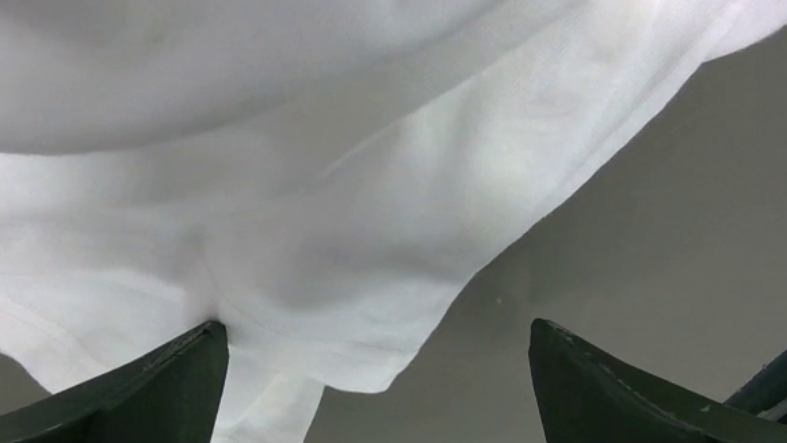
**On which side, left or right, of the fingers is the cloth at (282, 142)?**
For the cloth at (282, 142), it's left.

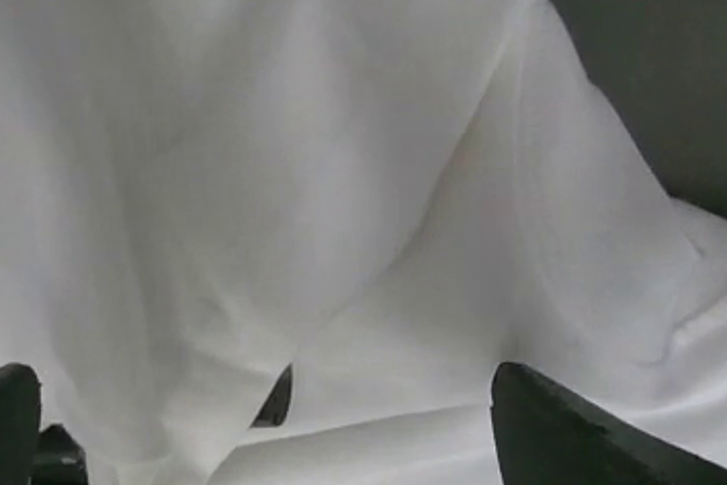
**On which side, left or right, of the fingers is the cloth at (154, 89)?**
For the cloth at (154, 89), it's left.

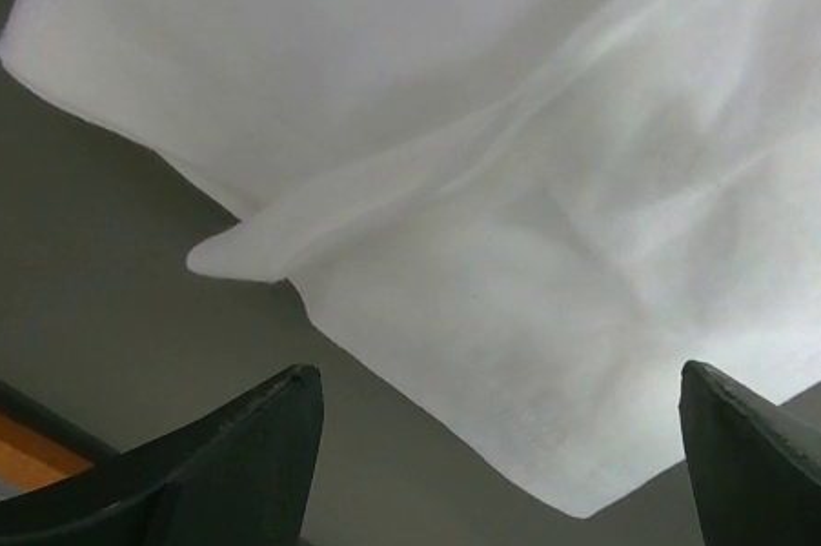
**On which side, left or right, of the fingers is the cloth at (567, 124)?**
For the cloth at (567, 124), it's right.

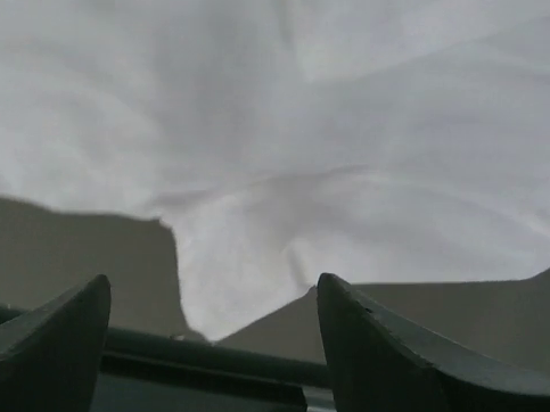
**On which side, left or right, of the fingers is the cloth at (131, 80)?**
For the cloth at (131, 80), it's left.

